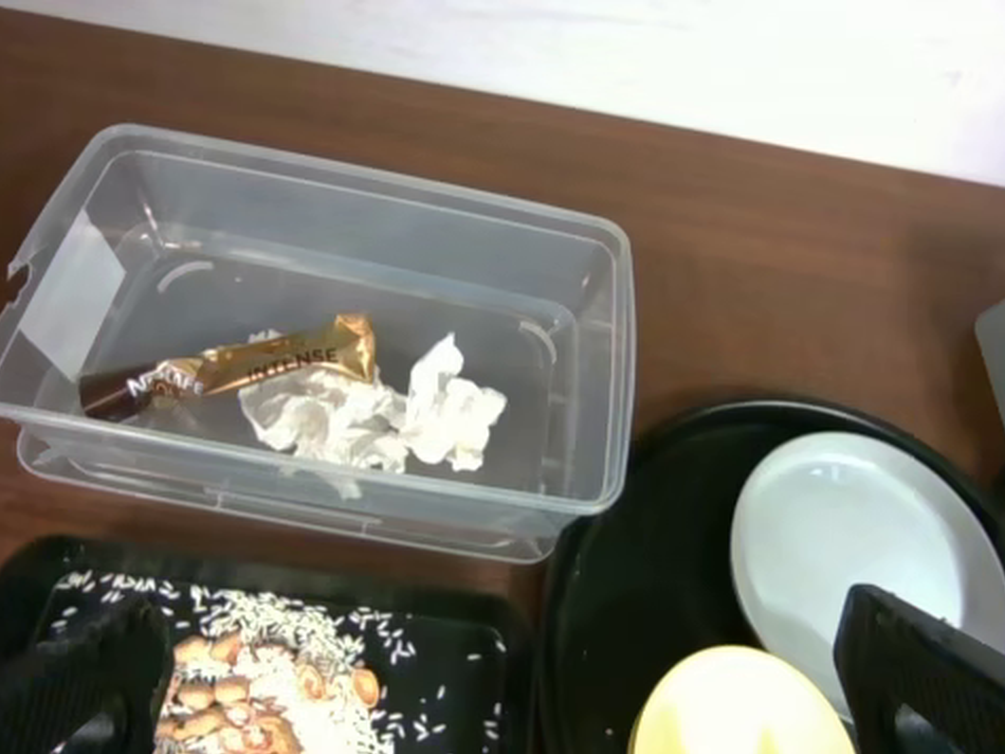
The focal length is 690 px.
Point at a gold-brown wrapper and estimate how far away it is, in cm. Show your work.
Pixel: (335, 348)
Edge pixels: (81, 389), (374, 345)
Size in pixels = √((374 - 81)² + (389 - 345)²) = 296 px
True size ≈ 16.4 cm
Distance from the camera = focal length × true size / size in pixels = 690 × 16.4 / 296 = 38.2 cm
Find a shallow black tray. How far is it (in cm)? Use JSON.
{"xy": [458, 625], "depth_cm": 39.4}
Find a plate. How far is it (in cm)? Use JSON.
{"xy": [849, 517], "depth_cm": 46.4}
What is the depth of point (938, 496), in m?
0.47
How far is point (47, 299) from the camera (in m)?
0.36
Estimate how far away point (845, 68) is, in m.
0.57
